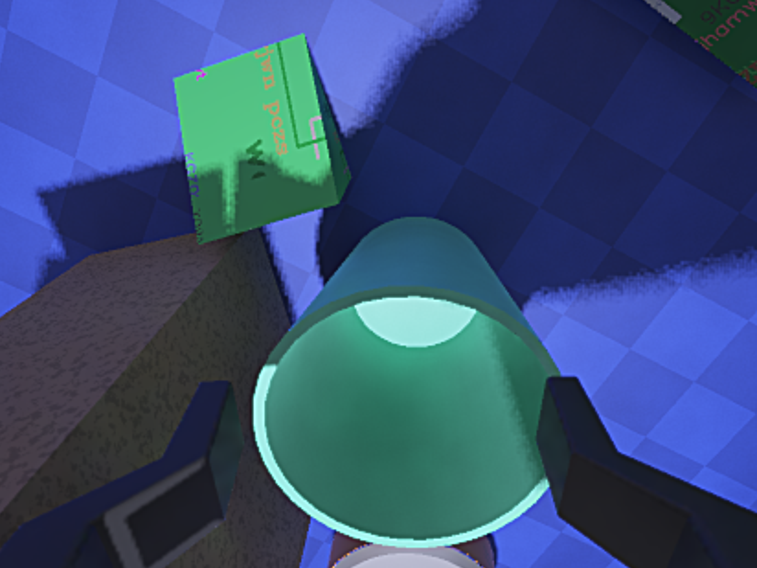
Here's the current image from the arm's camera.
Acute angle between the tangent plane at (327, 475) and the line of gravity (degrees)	7°
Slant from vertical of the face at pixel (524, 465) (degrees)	7°
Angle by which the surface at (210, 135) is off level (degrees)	36°
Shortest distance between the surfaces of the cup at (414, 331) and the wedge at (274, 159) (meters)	0.017 m
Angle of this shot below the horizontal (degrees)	67°
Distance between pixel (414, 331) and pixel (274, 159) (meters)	0.093 m
